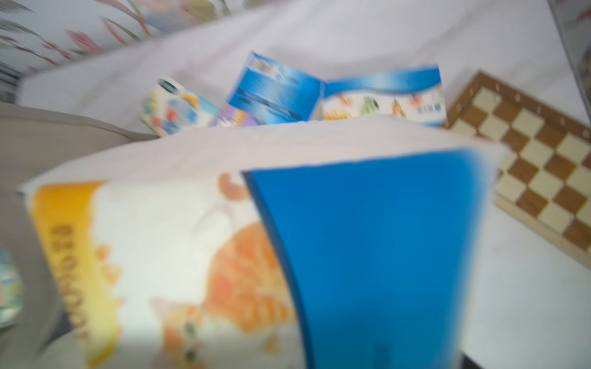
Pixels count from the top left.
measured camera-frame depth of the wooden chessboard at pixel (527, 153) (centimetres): 24.9
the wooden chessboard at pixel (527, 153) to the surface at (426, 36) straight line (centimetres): 20.9
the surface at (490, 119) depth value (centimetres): 26.3
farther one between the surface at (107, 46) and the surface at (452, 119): surface at (107, 46)
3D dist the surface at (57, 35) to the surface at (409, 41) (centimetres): 78.1
